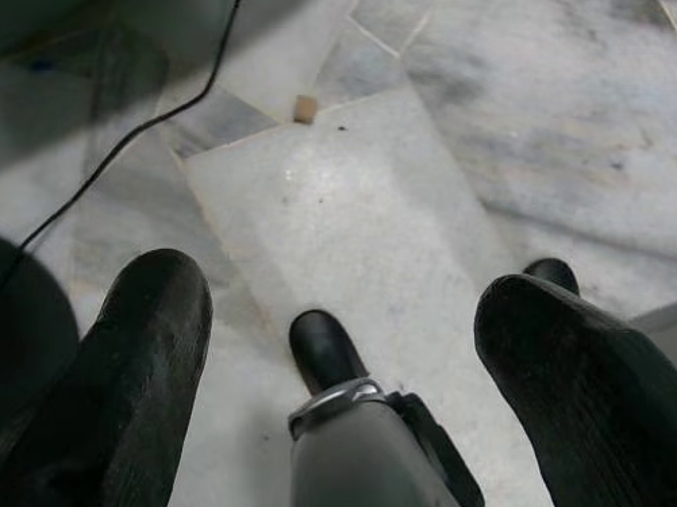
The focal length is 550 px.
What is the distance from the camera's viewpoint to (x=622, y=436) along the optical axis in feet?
0.214

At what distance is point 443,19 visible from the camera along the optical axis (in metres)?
0.672

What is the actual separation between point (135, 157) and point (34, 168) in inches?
4.59

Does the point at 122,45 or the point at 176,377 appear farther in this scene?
the point at 122,45

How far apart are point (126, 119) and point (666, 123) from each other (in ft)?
2.145

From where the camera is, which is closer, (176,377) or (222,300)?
(176,377)

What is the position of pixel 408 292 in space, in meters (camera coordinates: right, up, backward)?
(0.083, -0.047, -0.653)

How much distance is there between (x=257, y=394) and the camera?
0.629 meters

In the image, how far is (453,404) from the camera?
65.1 centimetres

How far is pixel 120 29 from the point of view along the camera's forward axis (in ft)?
2.072

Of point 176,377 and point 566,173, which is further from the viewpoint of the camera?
point 566,173

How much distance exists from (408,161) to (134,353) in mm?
616

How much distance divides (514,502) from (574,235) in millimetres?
328

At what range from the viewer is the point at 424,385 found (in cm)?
64.9

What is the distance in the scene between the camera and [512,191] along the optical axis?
67.2cm

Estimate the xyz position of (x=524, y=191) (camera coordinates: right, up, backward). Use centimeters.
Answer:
(22.5, 7.4, -67.3)

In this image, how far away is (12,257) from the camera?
0.599 metres

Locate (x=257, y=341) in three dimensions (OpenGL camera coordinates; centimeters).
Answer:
(-9.4, -10.3, -63.3)

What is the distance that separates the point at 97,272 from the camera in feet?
2.036

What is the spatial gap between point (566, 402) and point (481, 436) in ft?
2.045
